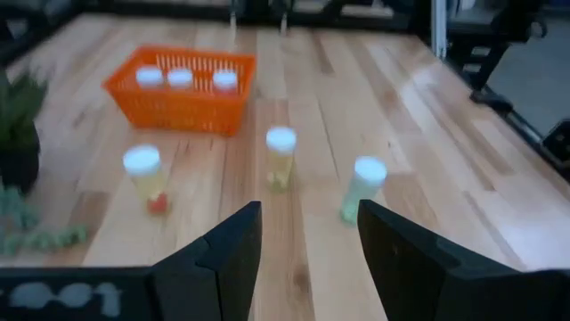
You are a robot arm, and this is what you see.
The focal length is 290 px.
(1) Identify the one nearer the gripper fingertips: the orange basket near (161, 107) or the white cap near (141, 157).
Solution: The white cap.
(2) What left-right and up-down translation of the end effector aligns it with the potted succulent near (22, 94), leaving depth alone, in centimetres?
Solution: Left: 20.6 centimetres and up: 3.1 centimetres.
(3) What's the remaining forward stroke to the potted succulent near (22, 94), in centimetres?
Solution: 11.8 centimetres.
